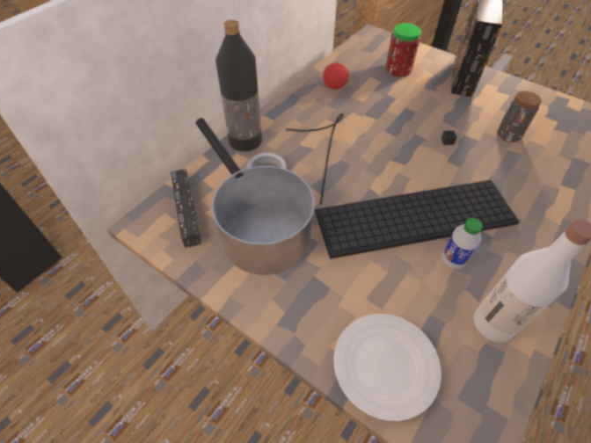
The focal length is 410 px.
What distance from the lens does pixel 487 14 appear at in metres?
1.056

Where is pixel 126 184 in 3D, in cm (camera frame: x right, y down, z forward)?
(-44.4, -9.7, 108.0)

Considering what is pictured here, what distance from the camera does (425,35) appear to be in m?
2.459

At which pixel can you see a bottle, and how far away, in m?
(239,90), 0.910 m

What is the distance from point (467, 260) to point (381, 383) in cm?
30.9

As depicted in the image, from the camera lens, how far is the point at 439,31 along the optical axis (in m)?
2.574

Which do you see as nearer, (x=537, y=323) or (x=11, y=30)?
(x=11, y=30)

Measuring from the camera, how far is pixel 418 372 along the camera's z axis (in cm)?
71.4

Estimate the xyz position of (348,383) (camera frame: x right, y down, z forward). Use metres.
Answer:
(0.090, 0.275, 0.695)

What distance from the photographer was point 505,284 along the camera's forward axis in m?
0.663

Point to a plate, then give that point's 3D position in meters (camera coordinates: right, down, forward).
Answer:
[387,366], at (0.162, 0.256, 0.721)

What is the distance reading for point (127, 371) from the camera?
1.456 m

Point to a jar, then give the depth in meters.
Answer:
[403,49], 1.183 meters

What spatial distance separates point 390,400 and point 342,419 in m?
0.767

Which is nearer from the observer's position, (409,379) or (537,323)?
(409,379)

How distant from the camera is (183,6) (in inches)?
37.68

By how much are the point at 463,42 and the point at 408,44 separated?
0.171 meters

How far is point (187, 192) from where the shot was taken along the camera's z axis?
91.4 centimetres

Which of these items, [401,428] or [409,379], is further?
[409,379]

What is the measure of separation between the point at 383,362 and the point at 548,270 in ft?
1.004
